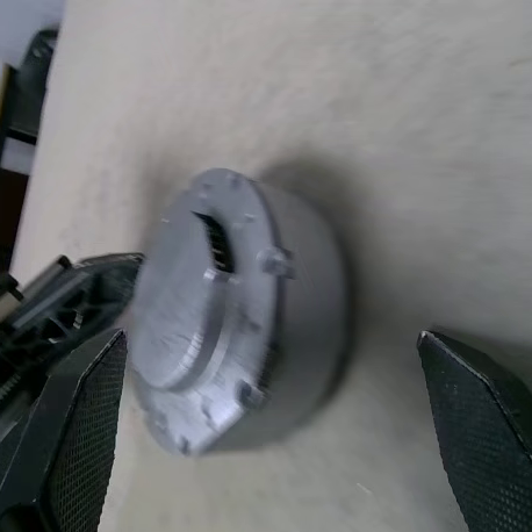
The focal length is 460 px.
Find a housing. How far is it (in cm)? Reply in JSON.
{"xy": [237, 315], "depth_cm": 10.8}
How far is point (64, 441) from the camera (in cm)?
6.6
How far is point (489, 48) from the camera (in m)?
0.098
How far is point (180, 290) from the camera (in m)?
0.126
